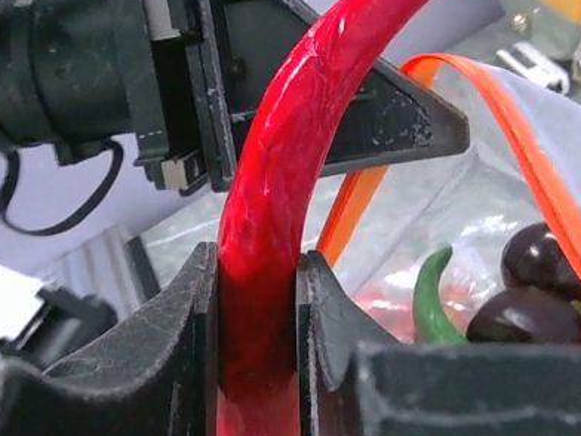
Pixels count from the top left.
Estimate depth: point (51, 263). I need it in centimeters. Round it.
75 cm, roughly.
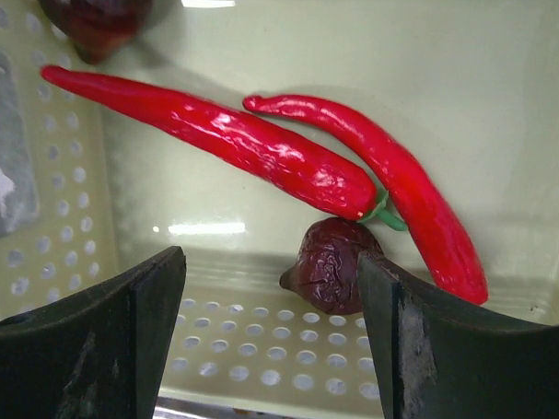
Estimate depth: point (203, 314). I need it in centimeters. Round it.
21 cm, roughly.
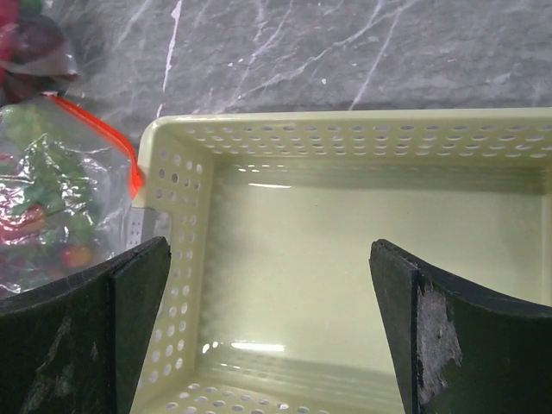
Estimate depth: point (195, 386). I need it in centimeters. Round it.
27 cm, roughly.
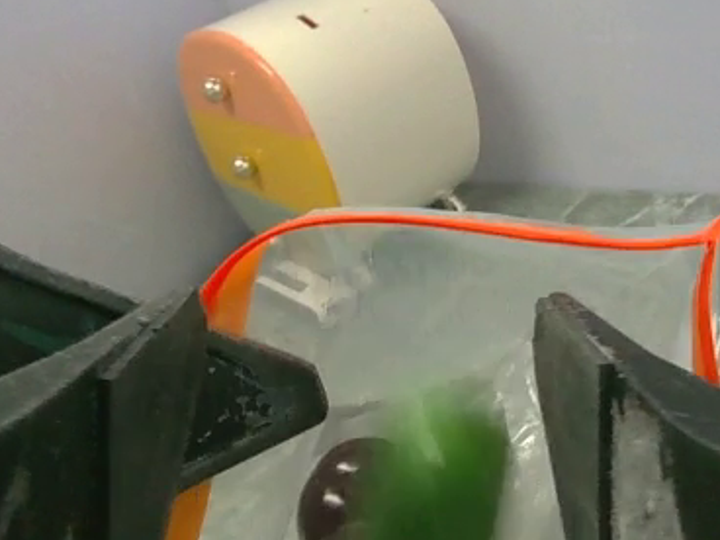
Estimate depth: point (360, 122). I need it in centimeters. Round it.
60 cm, roughly.
